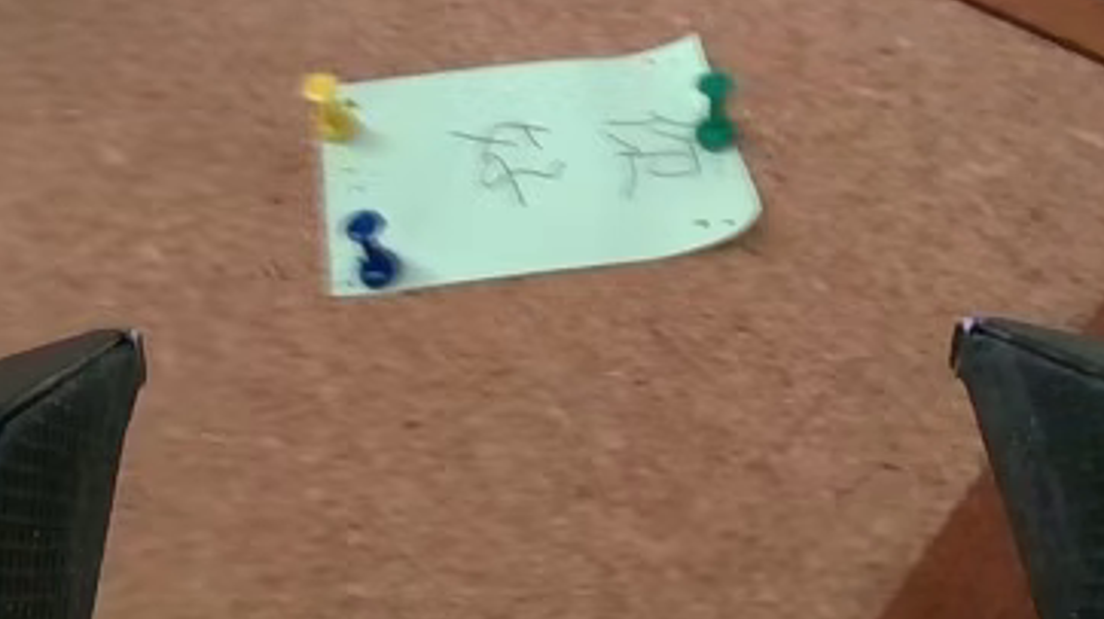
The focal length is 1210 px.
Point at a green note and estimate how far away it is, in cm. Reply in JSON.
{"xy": [532, 172], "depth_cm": 21.6}
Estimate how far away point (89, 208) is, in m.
0.216
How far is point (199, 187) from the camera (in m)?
0.218
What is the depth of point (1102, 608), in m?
0.082
